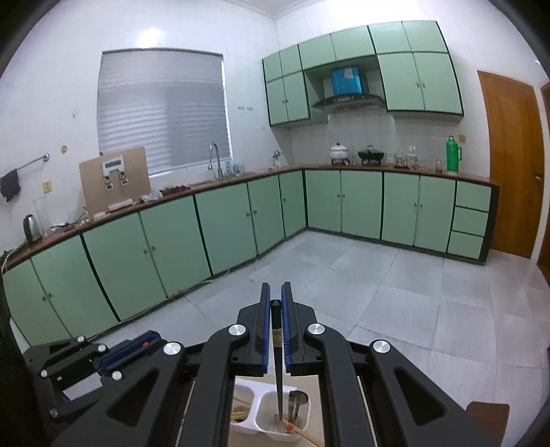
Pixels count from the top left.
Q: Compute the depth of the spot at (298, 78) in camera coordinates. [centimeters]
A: 199.7 cm from the camera.
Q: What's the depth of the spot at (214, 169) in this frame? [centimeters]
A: Roughly 207.3 cm.
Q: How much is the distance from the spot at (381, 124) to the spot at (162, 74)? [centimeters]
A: Approximately 242.9 cm.
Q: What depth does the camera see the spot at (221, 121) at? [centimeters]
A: It's roughly 204.3 cm from the lens.
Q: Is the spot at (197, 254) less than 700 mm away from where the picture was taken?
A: no
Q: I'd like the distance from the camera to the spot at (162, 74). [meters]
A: Close to 1.400 m.
